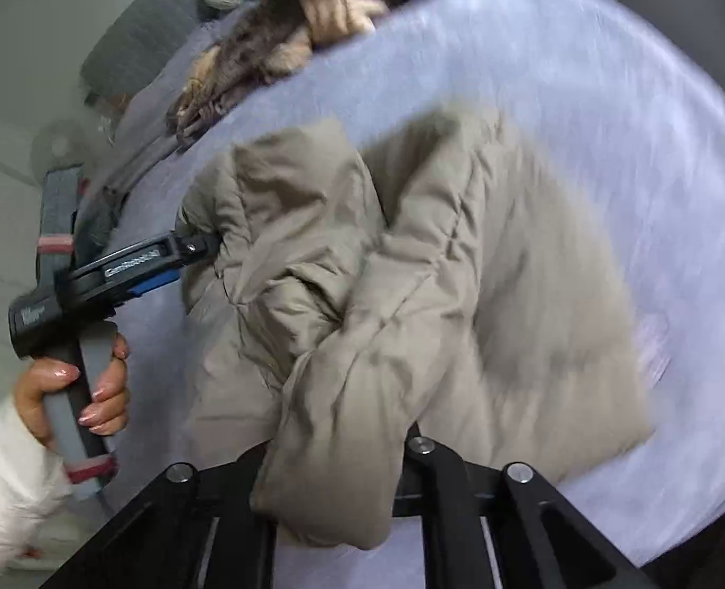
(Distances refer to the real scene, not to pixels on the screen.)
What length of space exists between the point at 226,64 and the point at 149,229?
0.395m

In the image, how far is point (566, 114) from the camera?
24.1 centimetres

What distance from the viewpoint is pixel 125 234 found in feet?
2.074

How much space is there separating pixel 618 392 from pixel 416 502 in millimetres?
159

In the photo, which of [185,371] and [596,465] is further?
[185,371]

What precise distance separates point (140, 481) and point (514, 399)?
0.521 meters

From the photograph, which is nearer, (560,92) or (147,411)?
(560,92)

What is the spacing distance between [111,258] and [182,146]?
25.60 inches

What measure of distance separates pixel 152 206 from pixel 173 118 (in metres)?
0.262

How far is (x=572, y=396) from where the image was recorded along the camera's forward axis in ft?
0.504

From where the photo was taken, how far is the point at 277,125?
44.9cm

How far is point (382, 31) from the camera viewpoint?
1.389ft

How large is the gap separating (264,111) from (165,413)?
51.8 cm

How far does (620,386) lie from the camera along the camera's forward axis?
0.475ft

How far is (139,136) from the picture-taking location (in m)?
0.862

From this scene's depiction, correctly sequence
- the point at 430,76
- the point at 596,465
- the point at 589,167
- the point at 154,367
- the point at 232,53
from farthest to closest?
1. the point at 232,53
2. the point at 154,367
3. the point at 430,76
4. the point at 589,167
5. the point at 596,465

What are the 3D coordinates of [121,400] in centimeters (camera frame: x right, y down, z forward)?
(-15.8, 7.0, 16.3)

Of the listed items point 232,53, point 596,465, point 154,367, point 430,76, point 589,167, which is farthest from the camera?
point 232,53

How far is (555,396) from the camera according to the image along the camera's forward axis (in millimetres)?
157

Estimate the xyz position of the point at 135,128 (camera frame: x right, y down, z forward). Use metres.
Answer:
(-0.891, -0.673, 0.935)

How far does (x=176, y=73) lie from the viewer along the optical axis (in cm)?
101.1

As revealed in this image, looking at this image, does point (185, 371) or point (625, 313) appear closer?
point (625, 313)

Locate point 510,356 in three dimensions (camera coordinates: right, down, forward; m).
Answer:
(0.086, 0.035, 0.174)
